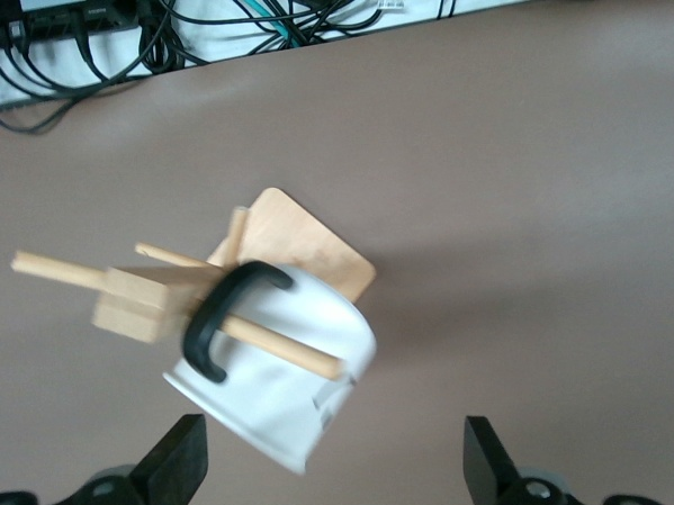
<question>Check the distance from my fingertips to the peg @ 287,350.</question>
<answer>Roughly 4.4 centimetres</answer>
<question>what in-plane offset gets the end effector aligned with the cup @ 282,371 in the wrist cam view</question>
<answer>3.0 centimetres left, then 0.9 centimetres up</answer>
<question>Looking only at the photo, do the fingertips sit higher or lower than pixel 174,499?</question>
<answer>Higher</answer>
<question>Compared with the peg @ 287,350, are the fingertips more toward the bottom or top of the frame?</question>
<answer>Bottom</answer>
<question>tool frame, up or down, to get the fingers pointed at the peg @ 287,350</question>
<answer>Up</answer>
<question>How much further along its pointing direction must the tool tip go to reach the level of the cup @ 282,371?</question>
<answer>Roughly 5.5 centimetres</answer>
